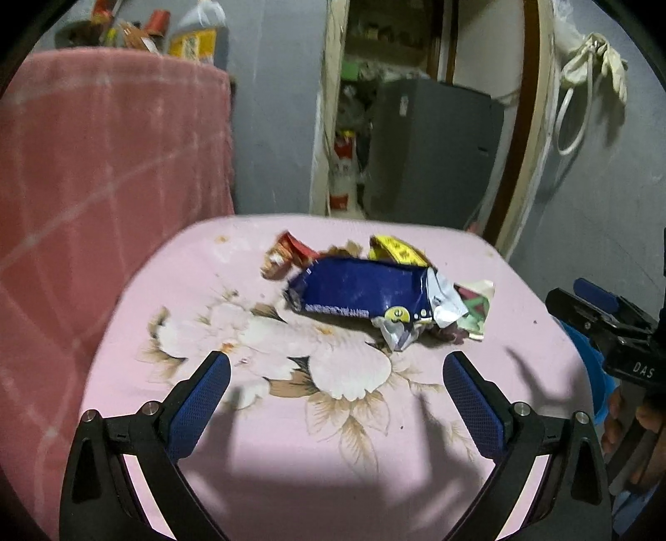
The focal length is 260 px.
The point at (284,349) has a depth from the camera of 16.3 cm.
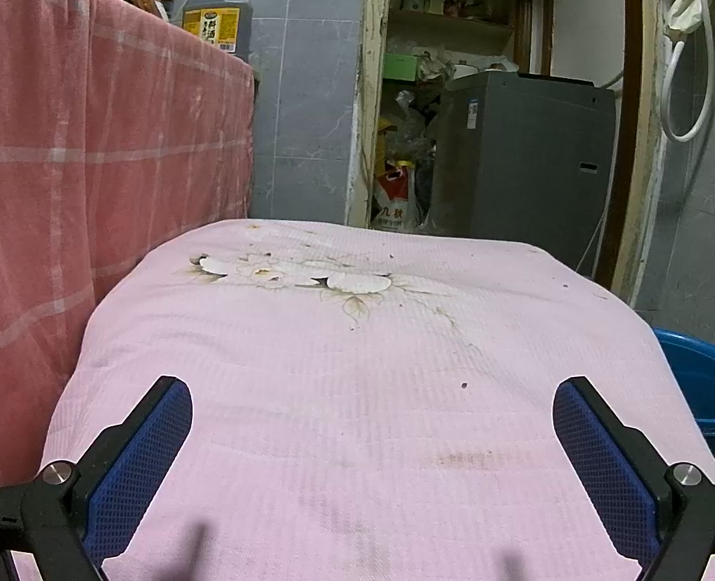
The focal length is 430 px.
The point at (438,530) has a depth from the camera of 14.5 cm.
